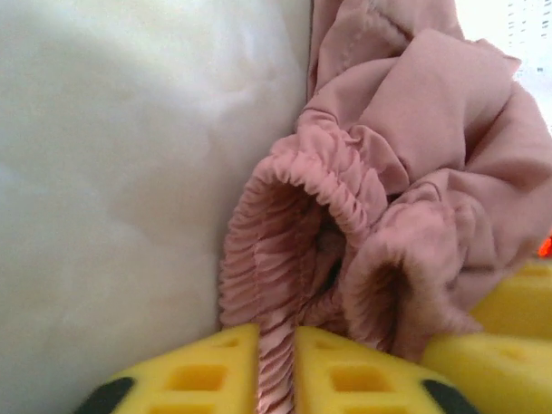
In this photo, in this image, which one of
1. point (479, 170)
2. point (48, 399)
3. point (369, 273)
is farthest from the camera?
point (479, 170)

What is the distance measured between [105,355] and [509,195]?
0.106 metres

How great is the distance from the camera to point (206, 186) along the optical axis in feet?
0.285

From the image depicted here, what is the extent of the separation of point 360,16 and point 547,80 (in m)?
0.296

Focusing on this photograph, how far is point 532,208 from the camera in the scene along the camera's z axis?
0.314ft

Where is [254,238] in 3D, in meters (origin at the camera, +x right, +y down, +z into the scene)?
(-0.006, 0.008, 0.092)

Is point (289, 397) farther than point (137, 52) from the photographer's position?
Yes

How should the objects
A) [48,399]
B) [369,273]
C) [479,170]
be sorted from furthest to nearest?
[479,170] → [369,273] → [48,399]

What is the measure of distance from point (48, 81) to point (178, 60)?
28 mm

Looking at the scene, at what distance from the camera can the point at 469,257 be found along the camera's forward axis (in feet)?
0.290

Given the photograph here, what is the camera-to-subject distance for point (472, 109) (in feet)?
0.360

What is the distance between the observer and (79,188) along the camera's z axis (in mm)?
62

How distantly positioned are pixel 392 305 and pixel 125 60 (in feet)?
0.274

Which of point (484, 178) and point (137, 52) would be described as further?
point (484, 178)

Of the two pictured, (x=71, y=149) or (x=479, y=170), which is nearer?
(x=71, y=149)

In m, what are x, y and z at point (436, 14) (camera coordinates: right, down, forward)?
(0.057, -0.068, 0.127)

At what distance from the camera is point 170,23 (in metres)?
0.075

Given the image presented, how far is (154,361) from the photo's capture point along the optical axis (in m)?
0.071

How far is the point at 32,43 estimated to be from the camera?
0.179ft

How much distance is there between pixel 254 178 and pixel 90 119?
0.123 feet

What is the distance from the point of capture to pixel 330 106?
10.4 centimetres

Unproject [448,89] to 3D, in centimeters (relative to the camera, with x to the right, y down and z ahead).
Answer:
(5.2, -3.5, 10.7)

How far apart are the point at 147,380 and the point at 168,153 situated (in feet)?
0.148
